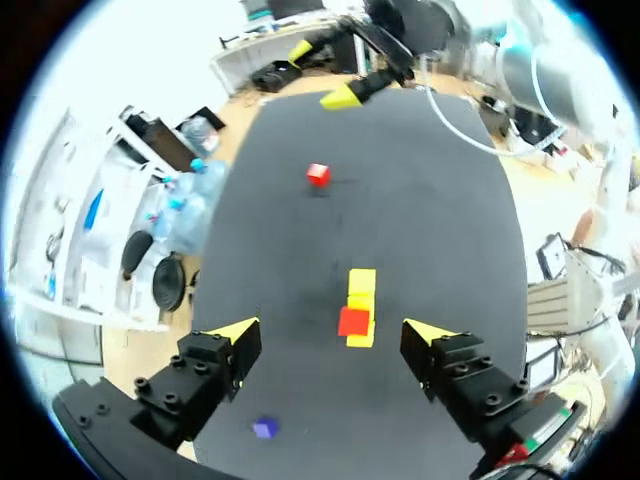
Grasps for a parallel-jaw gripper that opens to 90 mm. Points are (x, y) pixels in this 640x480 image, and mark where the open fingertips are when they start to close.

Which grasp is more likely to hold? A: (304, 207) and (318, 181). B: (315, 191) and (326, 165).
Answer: B

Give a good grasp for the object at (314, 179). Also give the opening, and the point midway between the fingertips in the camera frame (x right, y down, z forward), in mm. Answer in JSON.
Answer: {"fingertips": [[304, 179], [336, 176]], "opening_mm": 65, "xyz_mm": [-20, -133, 408]}

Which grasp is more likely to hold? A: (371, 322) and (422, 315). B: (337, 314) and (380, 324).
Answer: B

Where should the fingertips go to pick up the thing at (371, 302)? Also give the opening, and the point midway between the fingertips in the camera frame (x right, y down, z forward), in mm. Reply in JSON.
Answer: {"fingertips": [[336, 306], [382, 309]], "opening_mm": 55, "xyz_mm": [35, 76, 240]}

